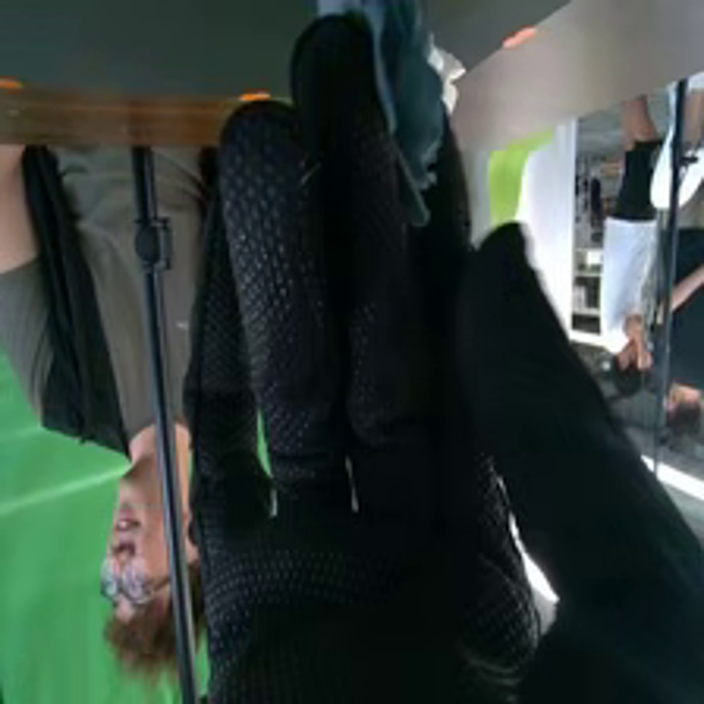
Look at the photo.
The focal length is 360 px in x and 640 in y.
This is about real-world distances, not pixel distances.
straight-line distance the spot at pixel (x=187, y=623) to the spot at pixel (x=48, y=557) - 97.1 cm
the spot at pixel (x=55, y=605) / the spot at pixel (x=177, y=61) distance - 130.1 cm
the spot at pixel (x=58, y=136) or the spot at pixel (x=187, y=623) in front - the spot at pixel (x=58, y=136)
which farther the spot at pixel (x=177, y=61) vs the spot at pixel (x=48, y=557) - the spot at pixel (x=48, y=557)
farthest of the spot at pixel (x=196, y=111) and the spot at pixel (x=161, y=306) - the spot at pixel (x=161, y=306)
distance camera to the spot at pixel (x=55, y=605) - 107.7 cm
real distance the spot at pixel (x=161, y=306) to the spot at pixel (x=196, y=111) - 15.4 cm
